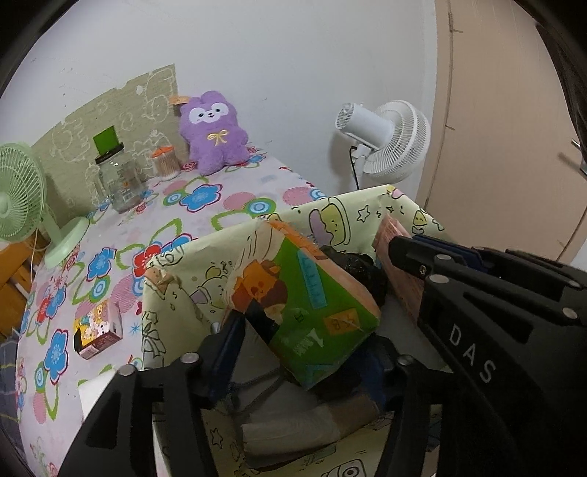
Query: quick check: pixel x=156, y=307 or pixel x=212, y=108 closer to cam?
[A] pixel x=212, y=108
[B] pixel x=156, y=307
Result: [B]
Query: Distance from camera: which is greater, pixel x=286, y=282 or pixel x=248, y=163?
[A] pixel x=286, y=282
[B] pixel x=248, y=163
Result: [B]
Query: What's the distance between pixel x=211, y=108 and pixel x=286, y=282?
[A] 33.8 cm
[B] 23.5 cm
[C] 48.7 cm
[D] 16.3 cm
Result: [C]
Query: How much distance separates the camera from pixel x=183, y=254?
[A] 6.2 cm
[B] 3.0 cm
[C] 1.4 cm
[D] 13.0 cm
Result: [D]
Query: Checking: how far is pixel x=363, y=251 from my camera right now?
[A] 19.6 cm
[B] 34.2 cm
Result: [A]
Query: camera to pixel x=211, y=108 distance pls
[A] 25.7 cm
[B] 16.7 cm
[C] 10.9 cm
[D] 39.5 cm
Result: [D]
